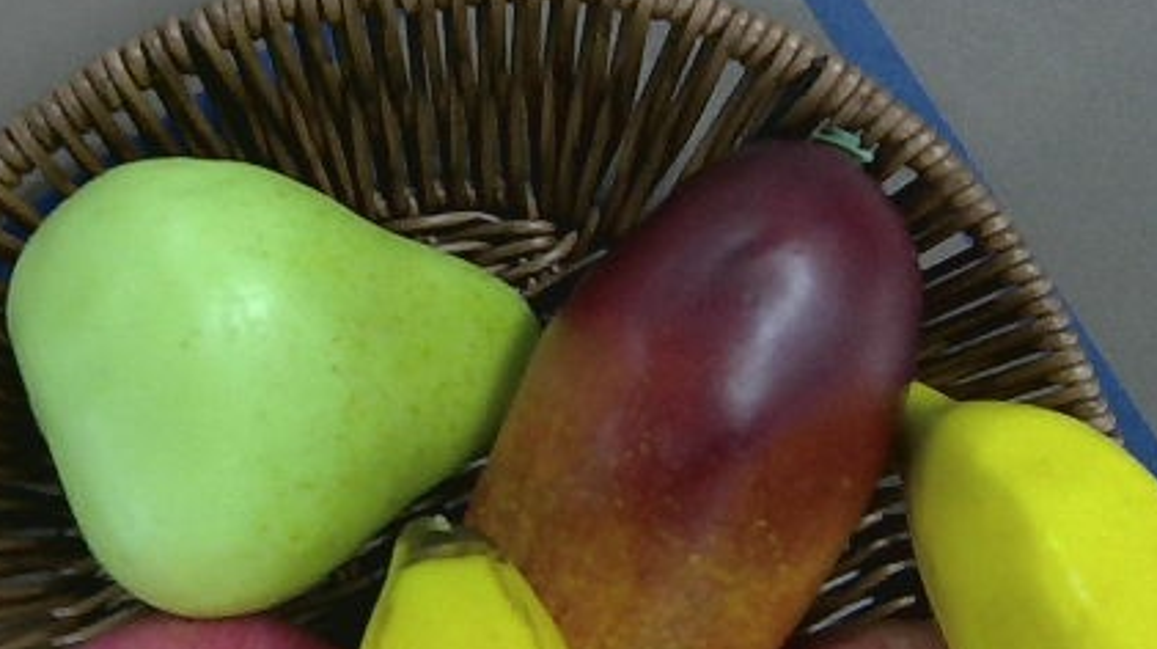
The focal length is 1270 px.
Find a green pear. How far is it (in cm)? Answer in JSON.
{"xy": [254, 369], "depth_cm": 18.9}
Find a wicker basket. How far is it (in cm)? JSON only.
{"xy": [498, 103], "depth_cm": 23.7}
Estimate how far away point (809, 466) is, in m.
0.187
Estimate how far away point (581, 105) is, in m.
0.235
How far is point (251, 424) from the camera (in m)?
0.189
